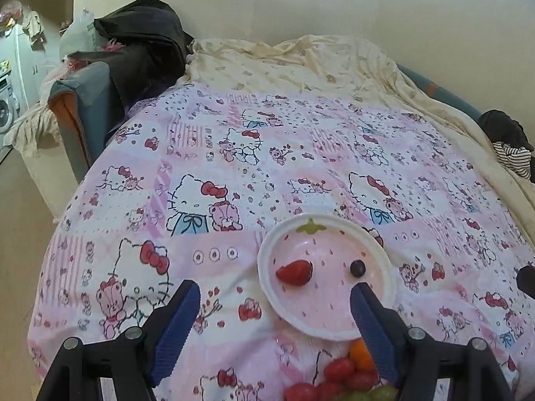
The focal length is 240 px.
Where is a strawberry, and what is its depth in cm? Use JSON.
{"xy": [297, 273], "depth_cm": 29.8}
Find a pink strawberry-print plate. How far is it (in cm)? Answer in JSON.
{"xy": [316, 308], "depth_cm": 29.2}
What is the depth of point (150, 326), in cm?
7.4
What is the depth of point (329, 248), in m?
0.364
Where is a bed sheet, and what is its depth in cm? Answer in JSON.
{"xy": [187, 189], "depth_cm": 37.4}
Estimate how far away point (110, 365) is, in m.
0.053
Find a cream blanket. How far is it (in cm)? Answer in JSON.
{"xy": [340, 66], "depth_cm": 112.8}
